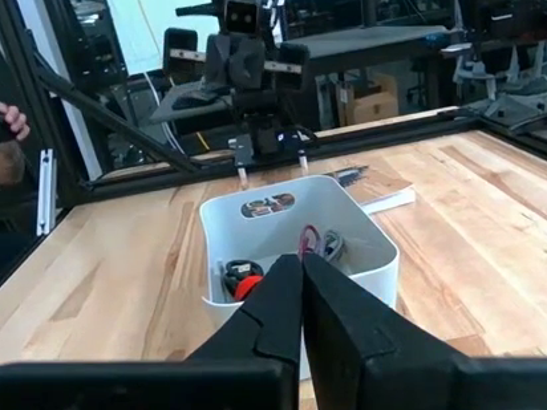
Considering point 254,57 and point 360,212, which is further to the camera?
point 254,57

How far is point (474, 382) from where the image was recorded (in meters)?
0.037

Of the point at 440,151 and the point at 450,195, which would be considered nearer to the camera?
the point at 450,195

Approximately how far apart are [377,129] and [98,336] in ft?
1.985

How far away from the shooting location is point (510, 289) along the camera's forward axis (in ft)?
1.203

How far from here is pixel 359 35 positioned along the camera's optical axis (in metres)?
1.308

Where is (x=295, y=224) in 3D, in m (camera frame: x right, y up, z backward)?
(0.023, -0.021, -0.468)

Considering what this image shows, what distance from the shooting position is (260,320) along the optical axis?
0.071 meters

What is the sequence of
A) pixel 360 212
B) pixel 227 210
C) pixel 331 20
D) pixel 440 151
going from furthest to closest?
pixel 331 20 > pixel 440 151 > pixel 227 210 > pixel 360 212

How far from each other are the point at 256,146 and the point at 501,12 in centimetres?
196.4

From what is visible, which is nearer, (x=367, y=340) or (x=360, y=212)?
(x=367, y=340)

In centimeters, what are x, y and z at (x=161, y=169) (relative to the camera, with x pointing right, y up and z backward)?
(-20.8, 6.7, -80.0)

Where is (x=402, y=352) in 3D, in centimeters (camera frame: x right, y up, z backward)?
(1.8, -2.0, -6.1)

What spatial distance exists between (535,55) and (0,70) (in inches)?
144.98

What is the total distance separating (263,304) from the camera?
0.251 ft

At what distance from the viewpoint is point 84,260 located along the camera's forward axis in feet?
1.809

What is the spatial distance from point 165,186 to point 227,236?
339 mm

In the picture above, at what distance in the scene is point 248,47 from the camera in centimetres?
52.0

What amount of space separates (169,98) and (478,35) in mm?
1709

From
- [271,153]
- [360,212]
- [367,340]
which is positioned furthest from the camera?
[271,153]

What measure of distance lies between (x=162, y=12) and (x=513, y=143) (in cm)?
270.4

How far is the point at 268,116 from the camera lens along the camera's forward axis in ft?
2.405

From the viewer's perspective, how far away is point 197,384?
1.41 inches
